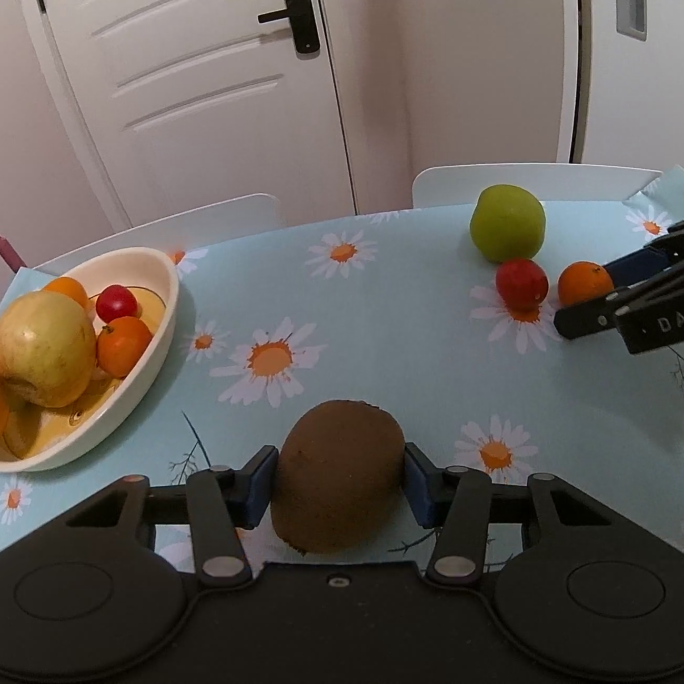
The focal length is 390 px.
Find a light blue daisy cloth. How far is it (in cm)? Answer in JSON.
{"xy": [384, 310], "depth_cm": 23.4}
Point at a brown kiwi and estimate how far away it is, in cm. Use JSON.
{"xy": [340, 464], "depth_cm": 12.5}
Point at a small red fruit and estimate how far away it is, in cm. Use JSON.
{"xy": [521, 281], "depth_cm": 20.4}
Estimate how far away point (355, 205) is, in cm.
120.3
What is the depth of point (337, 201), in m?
1.187
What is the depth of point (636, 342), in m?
0.128
